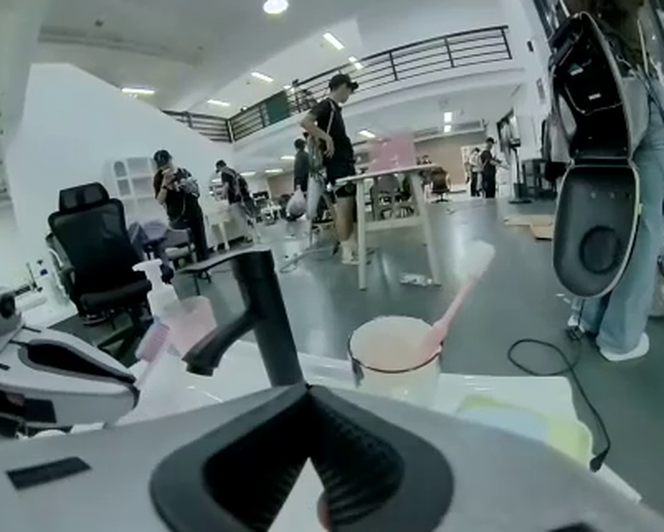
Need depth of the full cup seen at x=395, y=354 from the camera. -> 186 millimeters
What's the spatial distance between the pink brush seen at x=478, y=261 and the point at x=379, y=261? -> 2096 millimeters
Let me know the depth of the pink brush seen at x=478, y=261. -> 156 millimeters
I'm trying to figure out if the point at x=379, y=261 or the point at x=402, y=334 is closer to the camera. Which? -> the point at x=402, y=334
